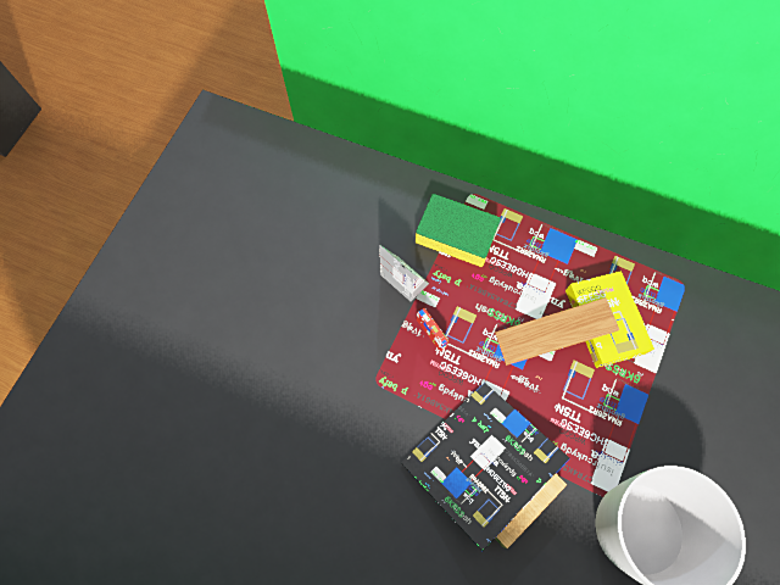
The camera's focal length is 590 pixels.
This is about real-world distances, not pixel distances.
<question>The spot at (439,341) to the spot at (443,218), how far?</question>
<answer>19.2 centimetres</answer>
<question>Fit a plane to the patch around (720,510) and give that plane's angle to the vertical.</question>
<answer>4 degrees</answer>
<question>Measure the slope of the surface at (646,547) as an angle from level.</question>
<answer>0 degrees</answer>
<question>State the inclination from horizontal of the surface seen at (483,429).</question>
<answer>15 degrees</answer>
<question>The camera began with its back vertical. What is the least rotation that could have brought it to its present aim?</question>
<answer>69 degrees</answer>
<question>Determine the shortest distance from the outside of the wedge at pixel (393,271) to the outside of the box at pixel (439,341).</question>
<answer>2.8 centimetres</answer>
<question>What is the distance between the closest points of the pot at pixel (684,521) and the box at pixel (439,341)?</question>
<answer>28.0 centimetres</answer>
